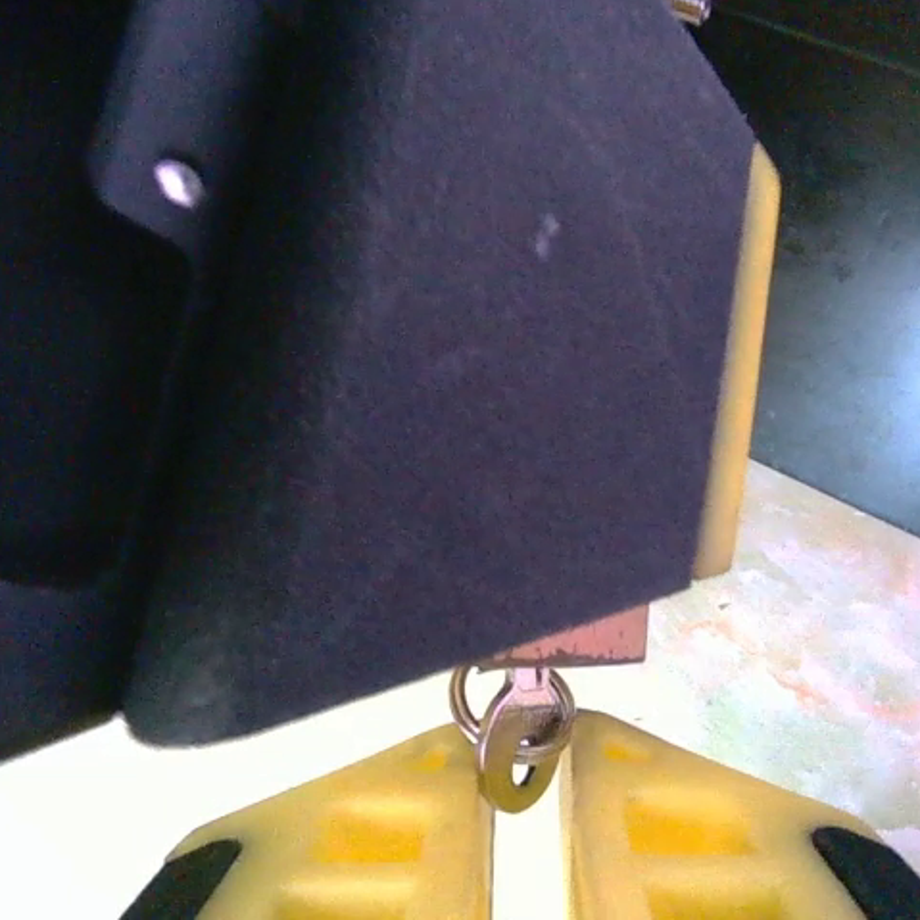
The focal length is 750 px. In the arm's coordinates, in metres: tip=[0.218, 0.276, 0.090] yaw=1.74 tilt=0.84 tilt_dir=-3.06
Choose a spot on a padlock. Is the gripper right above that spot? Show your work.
Padlock: pixel (577, 650)
Where the gripper would land: (524, 753)
Offset right in the image ≈ 0.004 m
Offset up in the image ≈ 0.010 m
Image right, in the arm's axes = (cos(yaw), sin(yaw)) = (cos(1.74), sin(1.74)) = (-0.168, 0.986)
Image up, in the arm's axes = (-sin(yaw), cos(yaw)) = (-0.986, -0.168)
Move = offset right · image right + offset up · image up = 0.004 · (-0.168, 0.986) + 0.010 · (-0.986, -0.168) = (-0.011, 0.002) m
Target = tip + move = (0.218, 0.276) + (-0.011, 0.002) = (0.207, 0.278) m
Distance to move = √((-0.011)² + 0.002²) = 0.011 m
Lined up (within 0.02 m)? 0.011 < 0.02, so yes
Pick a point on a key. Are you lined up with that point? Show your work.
Key: pixel (509, 744)
Where the gripper would land: (524, 753)
Offset right in the image ≈ -0.003 m
Offset up in the image ≈ 0.001 m
Image right, in the arm's axes = (cos(yaw), sin(yaw)) = (cos(1.74), sin(1.74)) = (-0.168, 0.986)
Image up, in the arm's axes = (-sin(yaw), cos(yaw)) = (-0.986, -0.168)
Move = offset right · image right + offset up · image up = -0.003 · (-0.168, 0.986) + 0.001 · (-0.986, -0.168) = (0.000, -0.003) m
Target = tip + move = (0.218, 0.276) + (0.000, -0.003) = (0.218, 0.273) m
Distance to move = √(0.000² + (-0.003)²) = 0.003 m
Lined up (within 0.02 m)? 0.003 < 0.02, so yes
